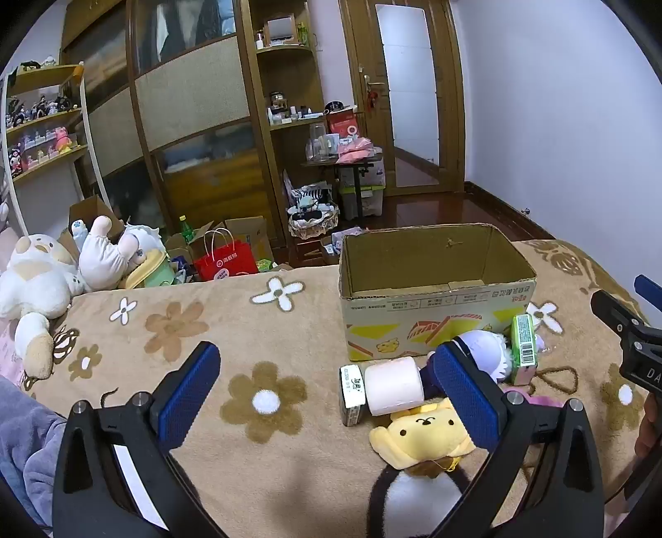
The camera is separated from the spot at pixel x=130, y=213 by 135.4 cm.
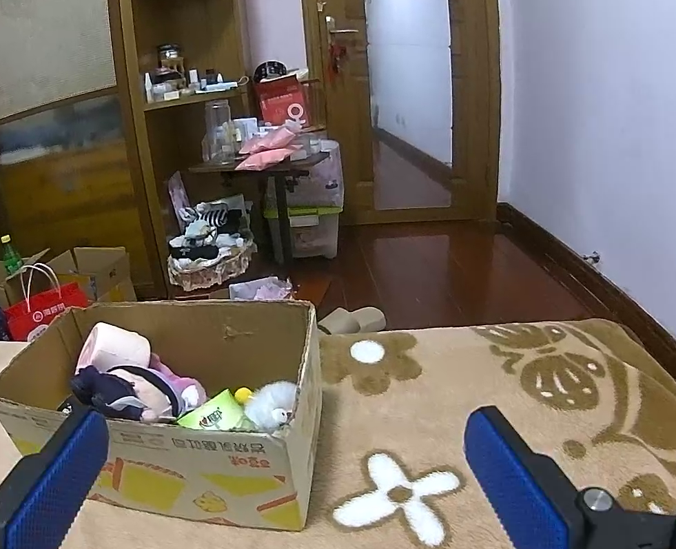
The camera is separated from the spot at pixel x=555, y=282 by 157.7 cm.
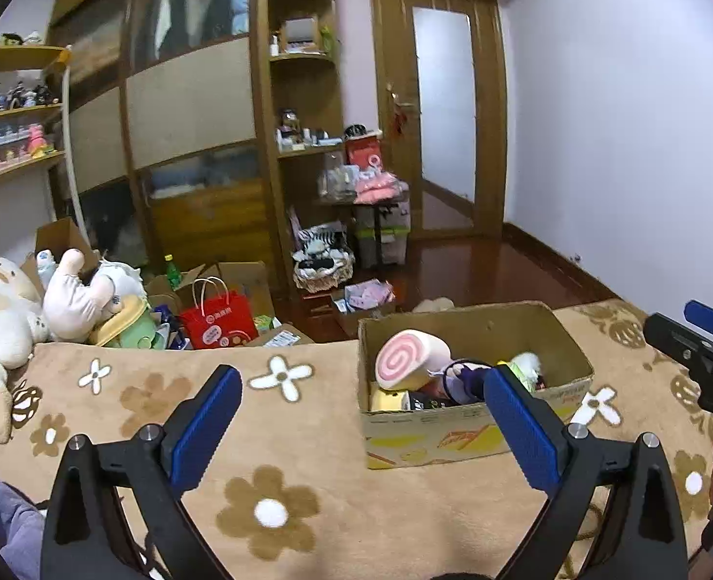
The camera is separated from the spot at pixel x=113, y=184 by 107.4 cm.
